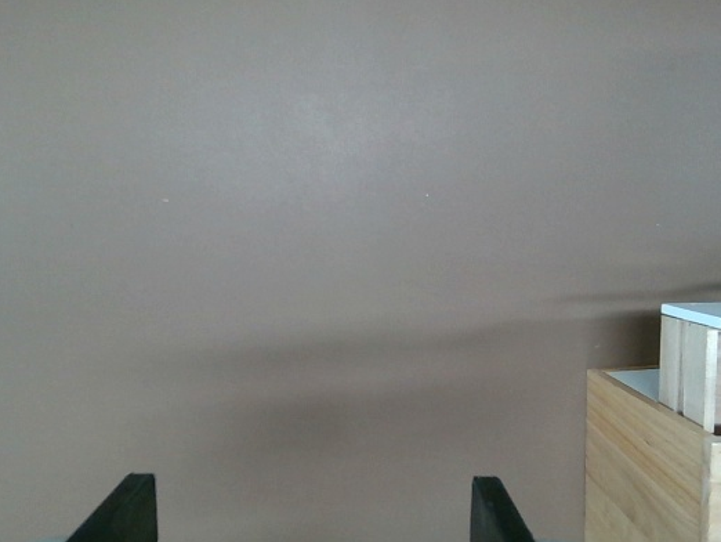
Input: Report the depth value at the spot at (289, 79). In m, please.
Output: 0.558 meters
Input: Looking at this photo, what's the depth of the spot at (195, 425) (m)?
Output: 0.594 meters
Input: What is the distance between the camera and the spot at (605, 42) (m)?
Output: 0.570 meters
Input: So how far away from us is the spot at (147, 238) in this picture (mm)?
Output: 569 millimeters
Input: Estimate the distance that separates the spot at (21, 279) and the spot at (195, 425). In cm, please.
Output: 24.5 centimeters
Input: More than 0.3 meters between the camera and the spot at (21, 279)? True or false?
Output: True
